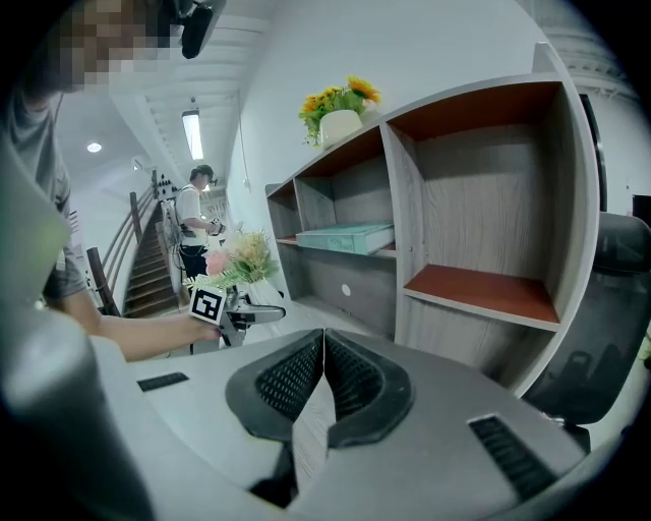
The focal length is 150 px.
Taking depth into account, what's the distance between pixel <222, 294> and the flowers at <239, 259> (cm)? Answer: 6.7 cm
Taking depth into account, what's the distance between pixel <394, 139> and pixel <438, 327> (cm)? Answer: 39.2 cm
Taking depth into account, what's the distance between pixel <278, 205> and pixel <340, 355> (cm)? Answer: 69.5 cm
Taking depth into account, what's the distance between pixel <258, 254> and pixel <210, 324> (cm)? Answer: 16.2 cm
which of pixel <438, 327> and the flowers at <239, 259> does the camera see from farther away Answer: Pixel <438, 327>
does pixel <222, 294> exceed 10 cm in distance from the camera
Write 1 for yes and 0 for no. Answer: 1
